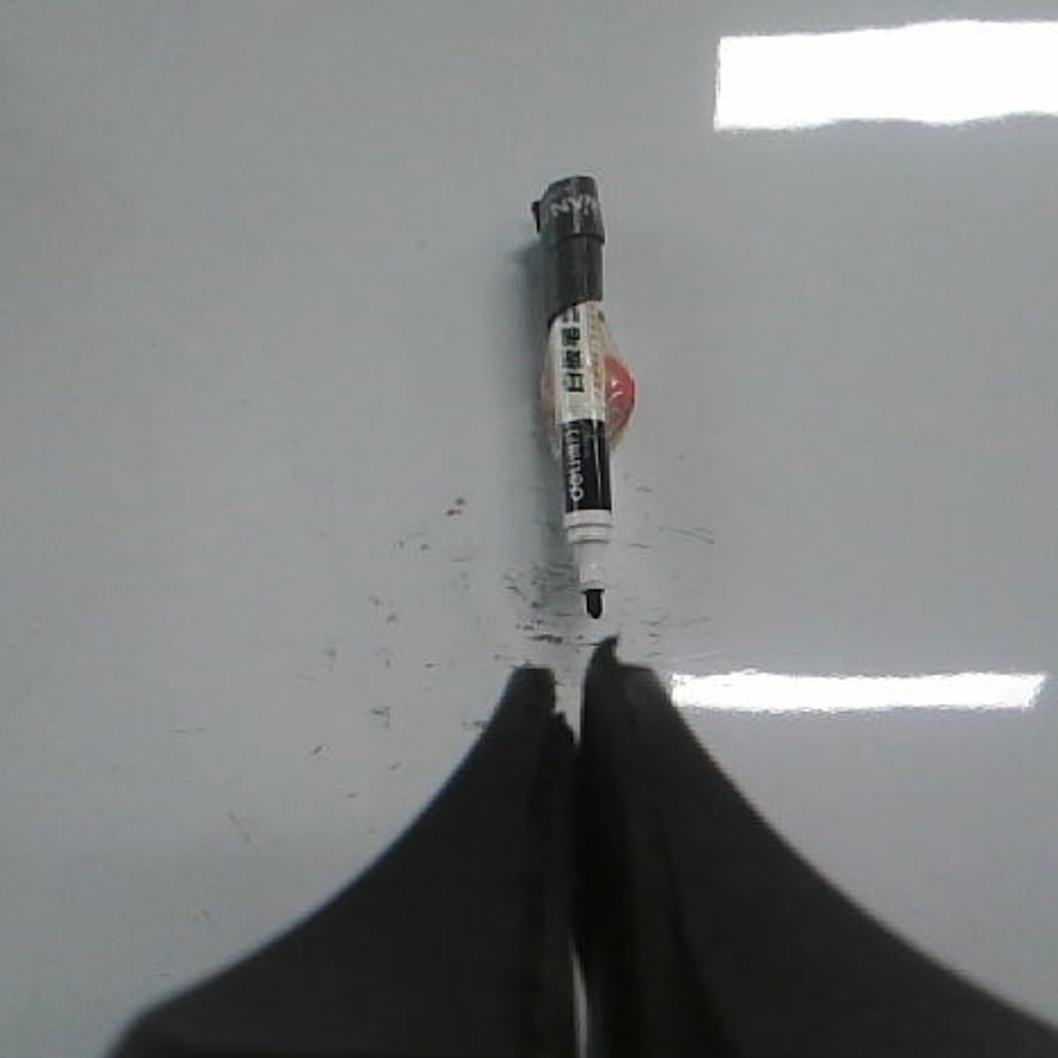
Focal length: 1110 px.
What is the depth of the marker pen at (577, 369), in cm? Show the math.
True size ≈ 13.5 cm
Endpoints: (565, 180), (593, 616)
Size in the image = √((593 - 565)² + (616 - 180)²) = 437 px
Depth = focal length × true size / size in the image = 1110 × 13.5 / 437 = 34.3 cm
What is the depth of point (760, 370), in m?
0.36
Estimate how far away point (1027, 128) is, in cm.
37.6
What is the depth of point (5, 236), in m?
0.37
